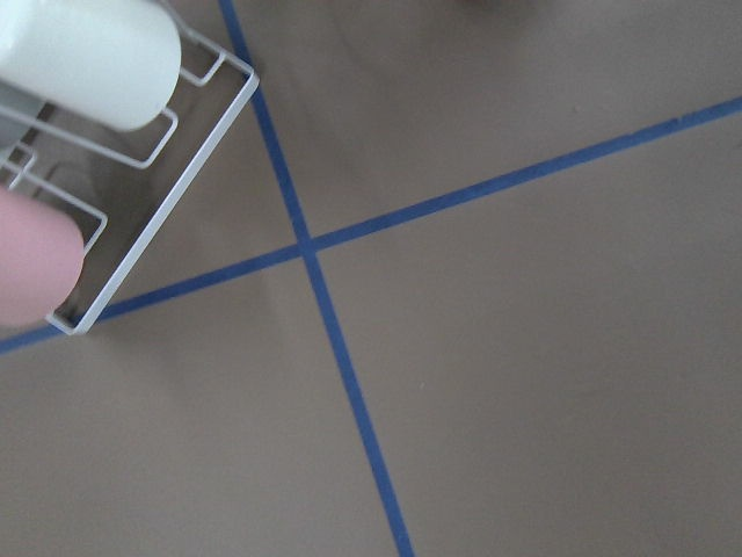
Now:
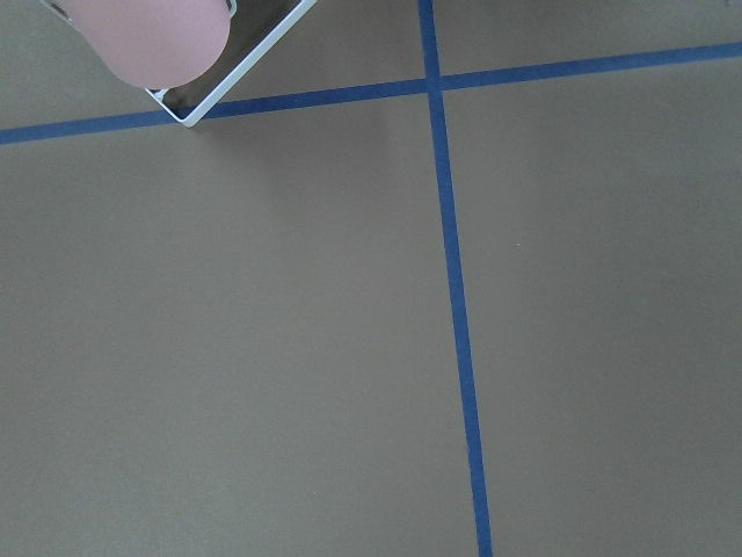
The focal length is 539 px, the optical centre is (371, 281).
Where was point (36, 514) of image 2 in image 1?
out of view
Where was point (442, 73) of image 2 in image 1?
[312, 235]
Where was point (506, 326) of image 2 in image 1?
[426, 473]
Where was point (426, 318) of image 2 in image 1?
[343, 480]
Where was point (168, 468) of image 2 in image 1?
out of view
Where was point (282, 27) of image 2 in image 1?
[153, 225]
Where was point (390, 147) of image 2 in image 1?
[276, 316]
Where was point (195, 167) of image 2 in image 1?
[94, 372]
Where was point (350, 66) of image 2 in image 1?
[224, 247]
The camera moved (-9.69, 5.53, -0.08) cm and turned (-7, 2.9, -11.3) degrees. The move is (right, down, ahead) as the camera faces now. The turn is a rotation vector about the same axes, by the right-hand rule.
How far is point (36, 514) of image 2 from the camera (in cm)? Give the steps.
In image 1: out of view, so can't triangulate
Estimated depth ≈ 38.3 cm
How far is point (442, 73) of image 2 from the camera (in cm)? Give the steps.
In image 1: (312, 235)
Lens distortion: small
With the camera's turn undone = (312, 235) rotated by (7, -2.9, 11.3) degrees = (300, 154)
Shift in x = 300 − 442 = -142 px
Pixels from centre = 300 − 371 = -71 px
Depth = (focal length × move right − pixels from centre × move ahead) ÷ shift = (539 × (-9.69) − (-71) × (-0.08)) ÷ (-142) = (-5222.91 − 5.68) ÷ (-142) = -5228.59 ÷ (-142) = 36.8 cm
